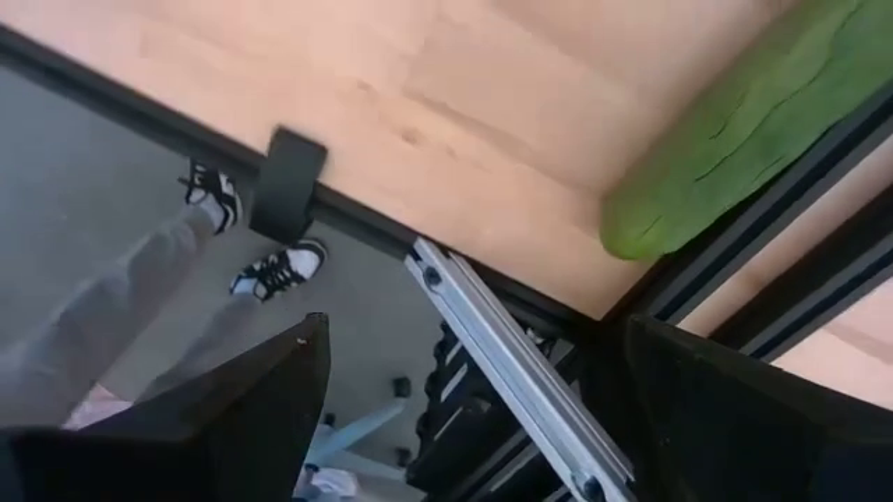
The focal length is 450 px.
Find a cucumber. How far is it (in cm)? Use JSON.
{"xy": [816, 64], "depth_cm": 14.5}
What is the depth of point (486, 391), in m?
0.309
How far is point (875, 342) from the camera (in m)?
0.225
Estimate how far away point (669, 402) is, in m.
0.090
